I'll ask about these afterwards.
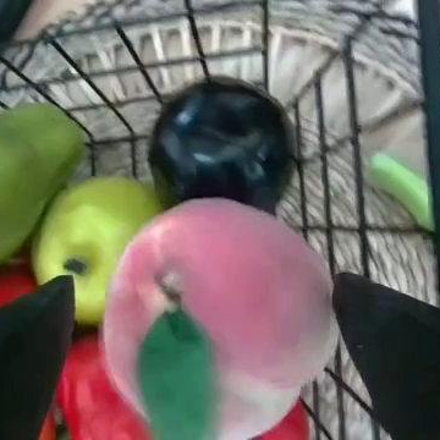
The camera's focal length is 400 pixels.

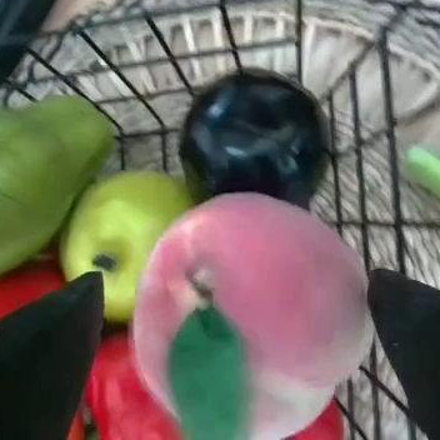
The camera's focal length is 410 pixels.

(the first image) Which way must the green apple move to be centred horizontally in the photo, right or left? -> right
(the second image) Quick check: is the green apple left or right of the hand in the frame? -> left
